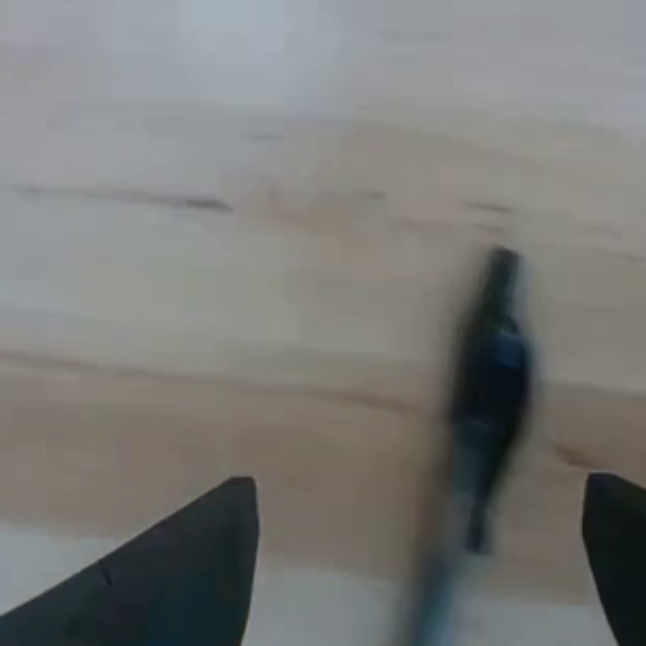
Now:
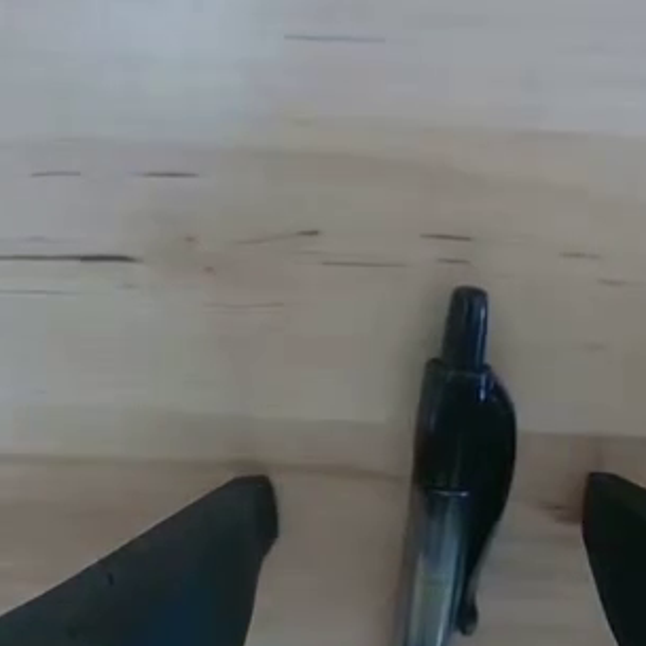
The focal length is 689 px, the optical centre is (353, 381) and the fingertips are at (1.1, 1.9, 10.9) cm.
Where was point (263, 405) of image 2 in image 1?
[321, 340]
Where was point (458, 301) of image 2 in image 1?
[494, 265]
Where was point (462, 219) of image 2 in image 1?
[502, 192]
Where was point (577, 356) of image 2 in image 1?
[595, 317]
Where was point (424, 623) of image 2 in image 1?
[443, 546]
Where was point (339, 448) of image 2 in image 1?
[382, 382]
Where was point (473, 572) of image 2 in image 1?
[492, 500]
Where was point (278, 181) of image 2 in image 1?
[350, 151]
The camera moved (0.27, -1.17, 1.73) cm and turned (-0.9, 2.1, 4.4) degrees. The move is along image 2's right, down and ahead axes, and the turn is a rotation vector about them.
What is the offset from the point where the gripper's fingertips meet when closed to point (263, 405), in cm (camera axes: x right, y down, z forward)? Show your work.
Match in image 1: (321, 340)
Lens distortion: small
Corrected for the turn = (321, 340) rotated by (0.9, -2.1, -4.4) degrees = (292, 333)
Parallax in y = 333 - 405 = -72 px
Pixels from centre = 333 - 381 = -48 px
Depth = (focal length * move down - pixels from centre * move ahead) / parallax = (689 * (-1.17) - (-48) * 1.73) / (-72) = (-806.13 - (-83.04)) / (-72) = -723.09 / (-72) = 10.0 cm
Right of the camera = (x - centre x) * depth / focal length = (263 - 353) * 10.0 / 689 = -1.3 cm
Down from the camera = (y - centre y) * depth / focal length = (405 - 381) * 10.0 / 689 = 0.3 cm
Offset = (right, down, depth) - fingertips = (-1.3, 0.3, 10.0) - (1.1, 1.9, 10.9) = (-2.4, -1.6, -0.9) cm
Would the fingertips close on that exact spot? maybe
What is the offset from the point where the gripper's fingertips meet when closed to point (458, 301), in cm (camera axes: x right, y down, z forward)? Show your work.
Match in image 1: (494, 265)
Lens distortion: small
Corrected for the turn = (494, 265) rotated by (0.9, -2.1, -4.4) degrees = (459, 245)
Parallax in y = 245 - 301 = -56 px
Pixels from centre = 245 - 381 = -136 px
Depth = (focal length * move down - pixels from centre * move ahead) / parallax = (689 * (-1.17) - (-136) * 1.73) / (-56) = (-806.13 - (-235.28)) / (-56) = -570.85 / (-56) = 10.2 cm
Right of the camera = (x - centre x) * depth / focal length = (458 - 353) * 10.2 / 689 = 1.6 cm
Down from the camera = (y - centre y) * depth / focal length = (301 - 381) * 10.2 / 689 = -1.2 cm
Offset = (right, down, depth) - fingertips = (1.6, -1.2, 10.2) - (1.1, 1.9, 10.9) = (0.5, -3.1, -0.7) cm
Would the fingertips close on that exact spot? no
